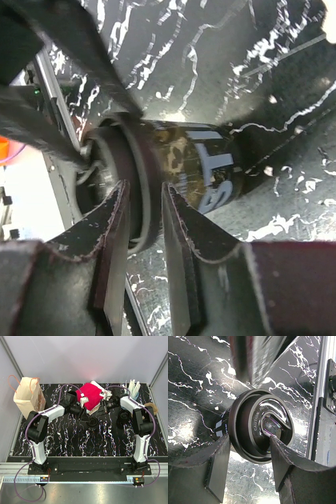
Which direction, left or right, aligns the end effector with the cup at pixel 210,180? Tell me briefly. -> Confirmed: right.
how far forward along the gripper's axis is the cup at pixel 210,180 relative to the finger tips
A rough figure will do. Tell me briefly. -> Roughly 0.03 metres.
